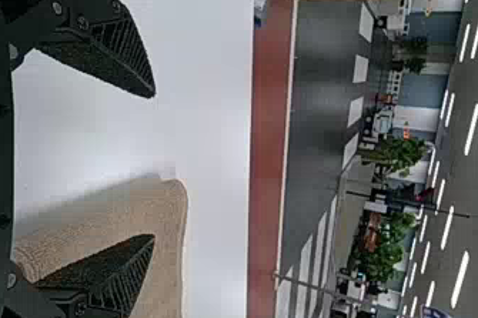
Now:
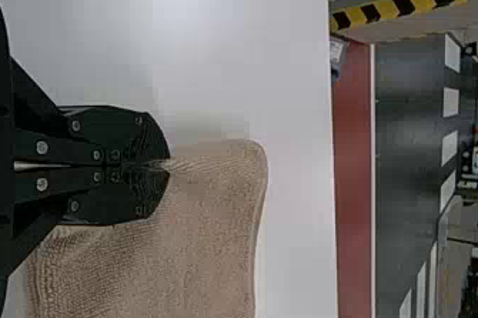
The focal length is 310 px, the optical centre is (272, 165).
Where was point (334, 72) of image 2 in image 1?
[257, 21]
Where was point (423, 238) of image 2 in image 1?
[326, 191]
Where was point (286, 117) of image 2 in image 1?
[215, 33]
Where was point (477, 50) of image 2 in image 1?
[387, 24]
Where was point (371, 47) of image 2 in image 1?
[294, 2]
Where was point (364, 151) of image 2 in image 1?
[280, 106]
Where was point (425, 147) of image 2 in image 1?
[335, 109]
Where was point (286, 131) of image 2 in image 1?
[214, 46]
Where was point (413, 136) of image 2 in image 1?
[325, 96]
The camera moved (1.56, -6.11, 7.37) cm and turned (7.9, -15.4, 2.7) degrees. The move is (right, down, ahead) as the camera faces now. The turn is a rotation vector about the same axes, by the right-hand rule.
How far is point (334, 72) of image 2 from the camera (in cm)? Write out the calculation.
Same point in image 1: (257, 21)
Lens distortion: small
Corrected for the turn = (257, 21) rotated by (-7.9, 15.4, -2.7) degrees = (334, 67)
Disparity in y = 67 - 72 = -5 px, too small to triangulate
Depth ≈ 198.6 cm
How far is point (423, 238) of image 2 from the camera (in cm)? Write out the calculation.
Same point in image 1: (326, 191)
Lens distortion: small
Corrected for the turn = (326, 191) rotated by (-7.9, 15.4, -2.7) degrees = (423, 234)
Disparity in y = 234 - 238 = -4 px, too small to triangulate
Depth ≈ 491.8 cm
